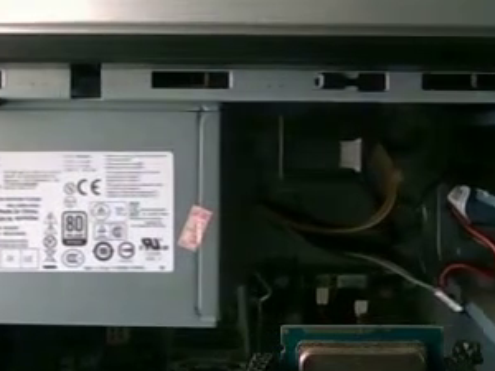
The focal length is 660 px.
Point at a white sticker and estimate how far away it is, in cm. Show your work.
Pixel: (37, 210)
Opposite edges: (66, 154), (66, 271)
Apparent size = 271 − 154 = 117 px
True size ≈ 4.2 cm
Depth = focal length × true size / apparent size = 660 × 4.2 / 117 = 23.7 cm
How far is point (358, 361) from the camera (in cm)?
14.8
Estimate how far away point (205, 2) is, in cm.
39.2
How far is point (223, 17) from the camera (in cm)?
39.1
